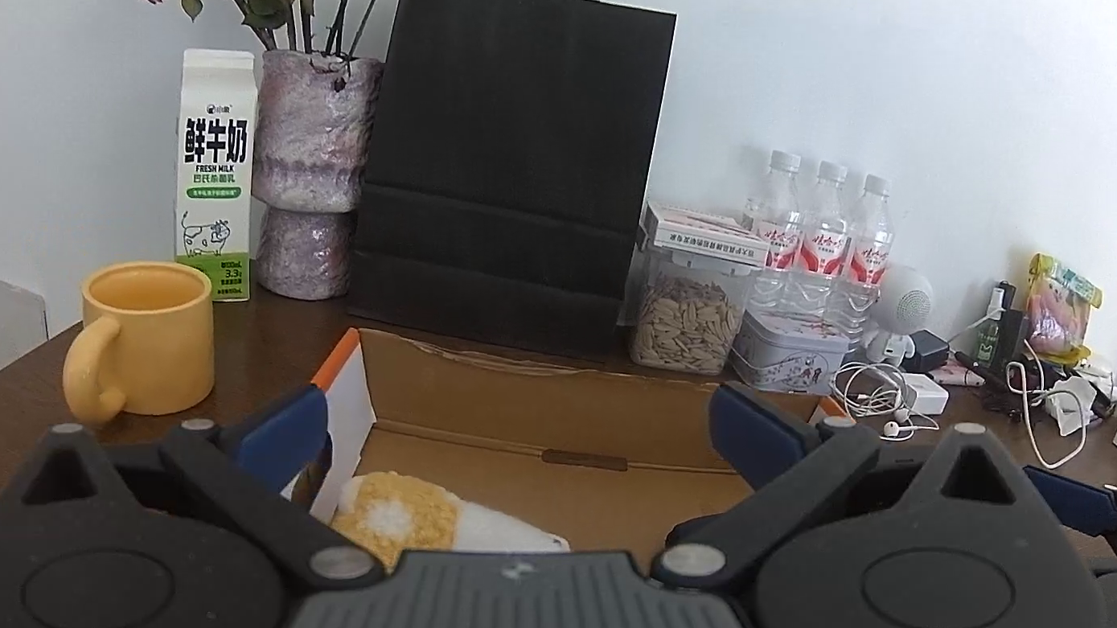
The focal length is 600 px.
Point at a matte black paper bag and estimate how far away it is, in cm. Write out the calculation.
Pixel: (515, 114)
Edge pixels: (380, 94), (652, 147)
Span in the image = sqrt((652 - 380)^2 + (147 - 94)^2) = 277 px
Real span: about 24.8 cm
Distance = focal length * real span / span in the image = 600 * 24.8 / 277 = 53.7 cm
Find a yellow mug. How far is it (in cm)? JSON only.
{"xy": [141, 354], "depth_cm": 31.7}
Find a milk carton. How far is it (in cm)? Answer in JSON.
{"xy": [216, 107], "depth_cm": 47.5}
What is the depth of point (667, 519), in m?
0.34
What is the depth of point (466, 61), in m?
0.52
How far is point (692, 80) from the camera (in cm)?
61.4
